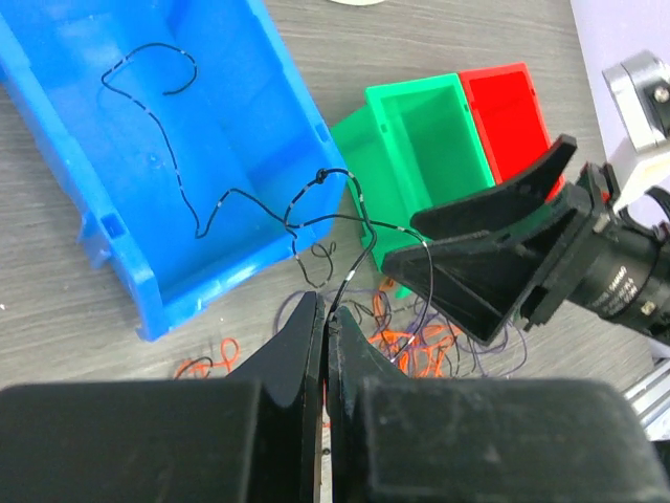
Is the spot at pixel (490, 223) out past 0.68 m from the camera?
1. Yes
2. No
2. No
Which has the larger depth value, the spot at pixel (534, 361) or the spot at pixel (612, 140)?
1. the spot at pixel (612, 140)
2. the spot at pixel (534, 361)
1. the spot at pixel (612, 140)
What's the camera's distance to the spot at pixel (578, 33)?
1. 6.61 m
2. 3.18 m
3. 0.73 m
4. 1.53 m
3. 0.73 m
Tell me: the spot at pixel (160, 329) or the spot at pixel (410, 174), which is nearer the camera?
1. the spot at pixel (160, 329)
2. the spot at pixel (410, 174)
1. the spot at pixel (160, 329)
